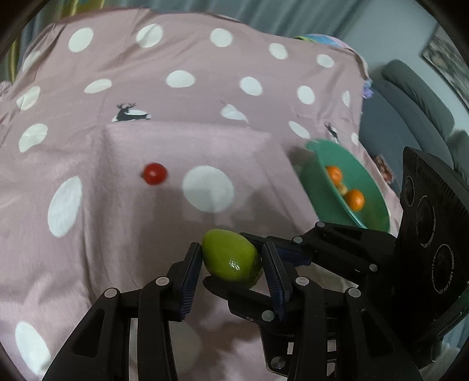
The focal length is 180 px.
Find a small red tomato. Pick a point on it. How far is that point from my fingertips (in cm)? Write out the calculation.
Where the fingertips would meet: pixel (232, 247), depth ≈ 13.1 cm
Small red tomato: pixel (154, 173), depth ≈ 19.4 cm
Ahead = object depth - fingertip depth = 19.4 - 13.1 = 6.3 cm
Right of the fingertips ≈ -9.0 cm
Down from the fingertips ≈ -6.5 cm
Straight-line distance = √(ahead² + right² + down²) = √(6.3² + (-9.0)² + (-6.5)²) = 12.8 cm
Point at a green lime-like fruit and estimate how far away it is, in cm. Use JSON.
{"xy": [231, 257], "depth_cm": 10.8}
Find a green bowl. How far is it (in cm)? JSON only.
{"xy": [366, 181], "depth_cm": 31.5}
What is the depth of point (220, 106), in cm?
34.4
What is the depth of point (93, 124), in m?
0.210
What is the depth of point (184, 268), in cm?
8.9
